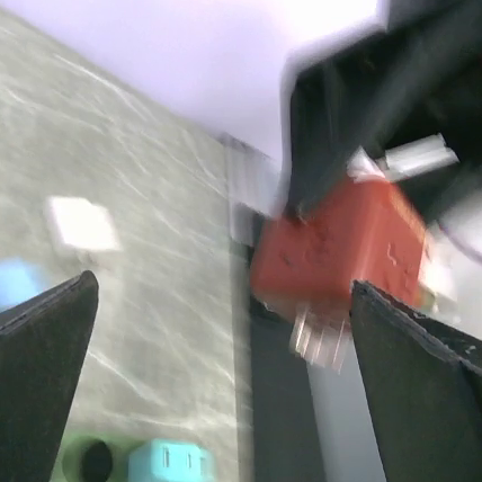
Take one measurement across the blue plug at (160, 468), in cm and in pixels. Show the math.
Physical span ~ 6.2 cm
Edge pixels: (129, 466), (213, 473)
Apparent span = sqrt((213 - 129)**2 + (473 - 466)**2) = 84 px
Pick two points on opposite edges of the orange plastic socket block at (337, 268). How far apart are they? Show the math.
Physical span ~ 5.3 cm
Edge pixels: (333, 190), (341, 317)
Apparent span = sqrt((341 - 333)**2 + (317 - 190)**2) = 127 px
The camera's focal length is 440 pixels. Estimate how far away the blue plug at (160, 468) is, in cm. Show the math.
Distance = focal length * physical span / apparent span = 440 * 6.2 / 84 = 32.5 cm
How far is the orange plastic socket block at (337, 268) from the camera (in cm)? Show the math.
Distance = focal length * physical span / apparent span = 440 * 5.3 / 127 = 18.4 cm
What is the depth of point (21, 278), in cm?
36.6
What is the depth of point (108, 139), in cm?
59.2
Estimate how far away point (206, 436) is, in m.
0.417
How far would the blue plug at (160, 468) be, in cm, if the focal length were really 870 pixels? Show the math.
Distance = focal length * physical span / apparent span = 870 * 6.2 / 84 = 64.2 cm
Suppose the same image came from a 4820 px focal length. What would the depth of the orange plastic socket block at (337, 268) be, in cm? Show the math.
Distance = focal length * physical span / apparent span = 4820 * 5.3 / 127 = 201.1 cm
